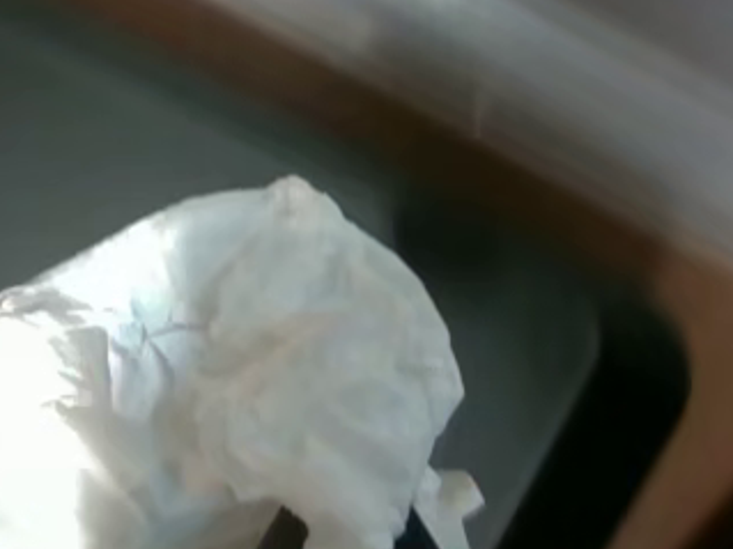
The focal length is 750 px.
Depth reading at point column 656, row 1? No need to be exact.
21 cm
Please tell me the depth of point column 711, row 212 as seen from the camera. No need to be exact.
22 cm
How far into the scene is point column 531, row 405, counting from the camera? No need to be exact.
23 cm
From the camera, how far is point column 389, row 242? No need to be exact.
22 cm
